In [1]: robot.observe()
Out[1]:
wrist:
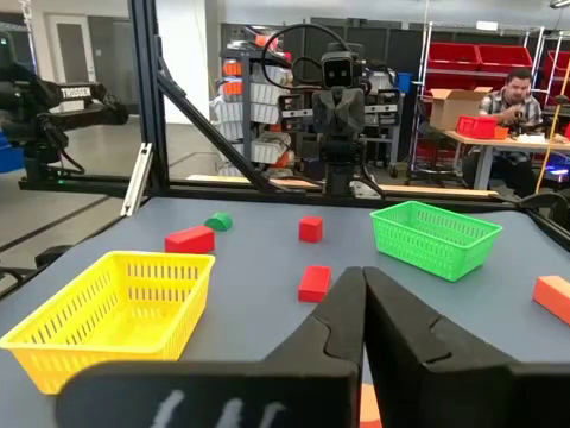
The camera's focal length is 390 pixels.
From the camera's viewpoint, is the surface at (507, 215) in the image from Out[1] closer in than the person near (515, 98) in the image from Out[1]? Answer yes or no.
yes

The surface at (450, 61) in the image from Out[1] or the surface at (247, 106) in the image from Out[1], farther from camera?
The surface at (450, 61) in the image from Out[1] lies farther out.

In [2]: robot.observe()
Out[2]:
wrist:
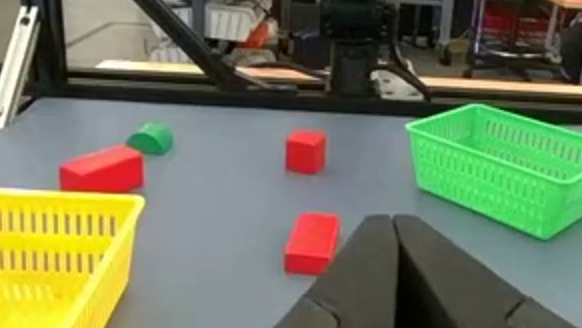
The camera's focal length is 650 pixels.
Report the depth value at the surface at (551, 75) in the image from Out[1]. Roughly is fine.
I'd estimate 3.4 m.

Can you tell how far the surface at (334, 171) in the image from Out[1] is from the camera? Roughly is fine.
Maybe 0.7 m.

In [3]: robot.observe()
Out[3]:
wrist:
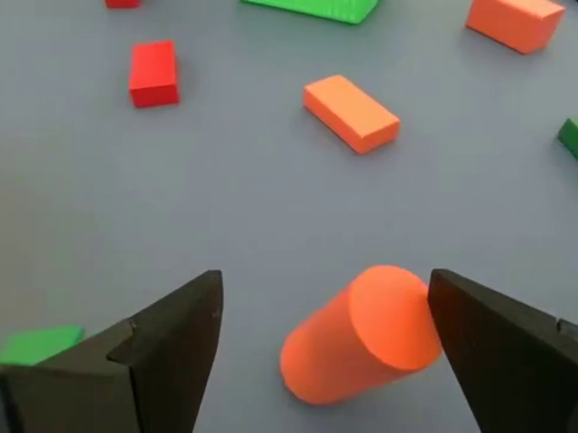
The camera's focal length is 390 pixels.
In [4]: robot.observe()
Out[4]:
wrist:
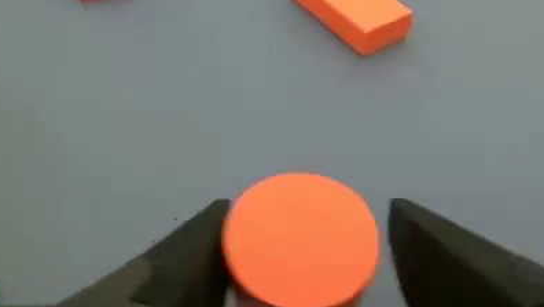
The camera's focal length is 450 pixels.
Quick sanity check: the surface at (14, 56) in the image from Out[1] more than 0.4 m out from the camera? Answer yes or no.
yes

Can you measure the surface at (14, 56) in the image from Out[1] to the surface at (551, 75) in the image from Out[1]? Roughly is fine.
Approximately 4.1 m.

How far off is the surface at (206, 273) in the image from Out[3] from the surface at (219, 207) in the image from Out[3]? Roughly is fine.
About 0.1 m apart.

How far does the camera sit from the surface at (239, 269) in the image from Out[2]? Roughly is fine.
It's about 0.4 m away.

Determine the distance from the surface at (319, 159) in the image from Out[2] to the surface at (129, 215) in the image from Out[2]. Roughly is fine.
I'd say 0.2 m.

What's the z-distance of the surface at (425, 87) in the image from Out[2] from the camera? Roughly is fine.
Close to 0.8 m.

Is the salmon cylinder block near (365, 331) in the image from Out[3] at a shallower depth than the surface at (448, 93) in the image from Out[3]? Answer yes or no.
yes

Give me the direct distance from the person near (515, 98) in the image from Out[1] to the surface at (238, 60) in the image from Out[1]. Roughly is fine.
Roughly 2.0 m in a straight line.

